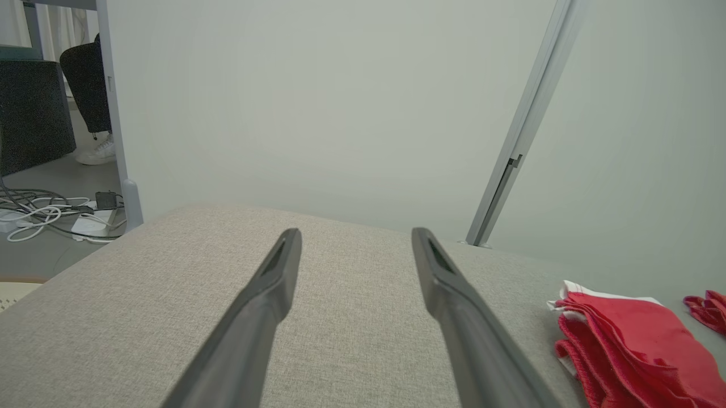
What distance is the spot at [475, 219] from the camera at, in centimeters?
77.5 centimeters.
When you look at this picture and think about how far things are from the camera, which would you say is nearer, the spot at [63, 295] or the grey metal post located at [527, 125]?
The spot at [63, 295].
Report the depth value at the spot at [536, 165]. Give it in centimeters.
71.0 centimeters.
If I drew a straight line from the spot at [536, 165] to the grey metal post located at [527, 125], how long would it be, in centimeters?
10.7 centimeters.
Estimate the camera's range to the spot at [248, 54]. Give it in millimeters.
621 millimeters.
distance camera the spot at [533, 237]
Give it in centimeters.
79.4 centimeters.
